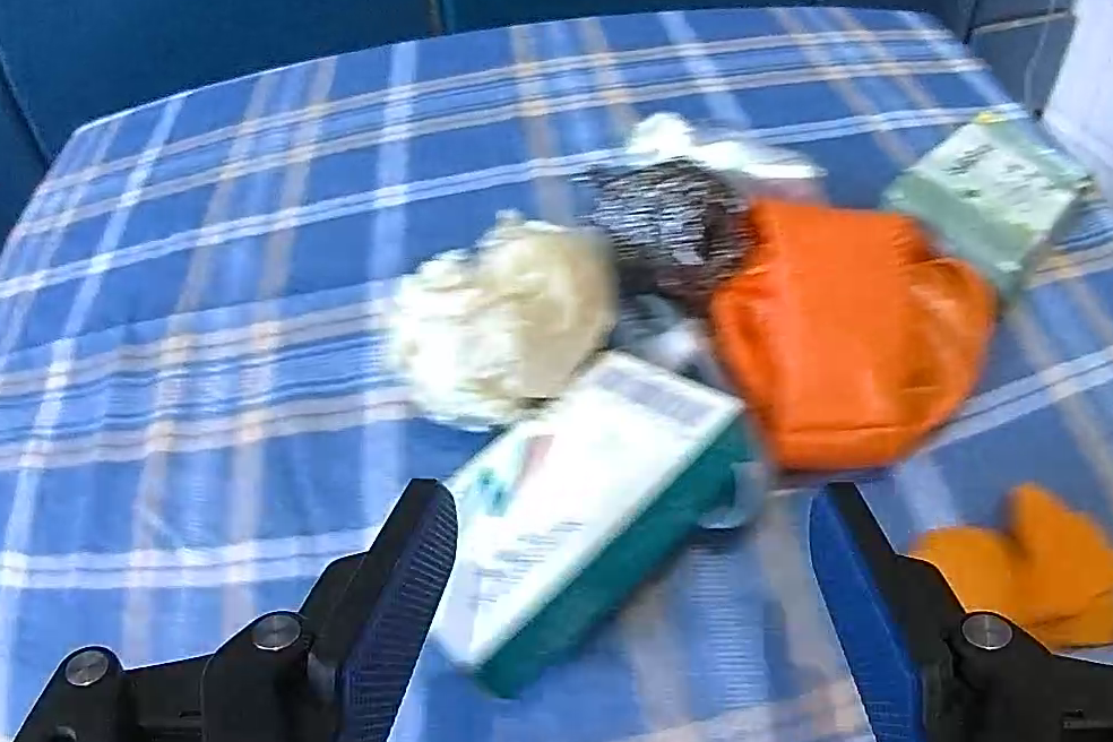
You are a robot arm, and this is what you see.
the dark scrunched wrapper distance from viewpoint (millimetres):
198
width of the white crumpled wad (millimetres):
46
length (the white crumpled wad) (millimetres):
65
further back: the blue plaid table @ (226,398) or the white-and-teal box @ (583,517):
blue plaid table
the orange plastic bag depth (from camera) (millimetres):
180
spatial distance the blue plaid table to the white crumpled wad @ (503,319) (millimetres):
115
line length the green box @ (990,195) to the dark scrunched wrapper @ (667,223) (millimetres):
125
